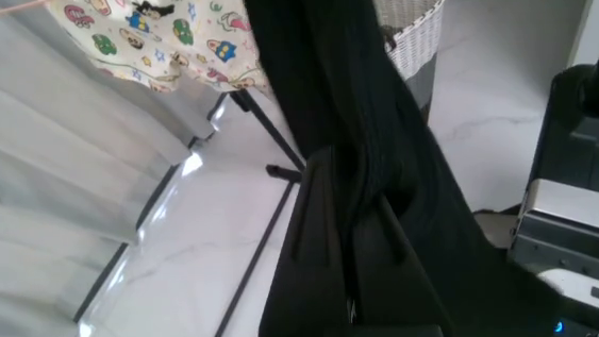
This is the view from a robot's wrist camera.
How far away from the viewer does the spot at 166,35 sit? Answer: 638 mm.
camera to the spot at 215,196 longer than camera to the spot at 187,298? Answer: Yes.
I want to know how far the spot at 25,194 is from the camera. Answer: 1115 mm.
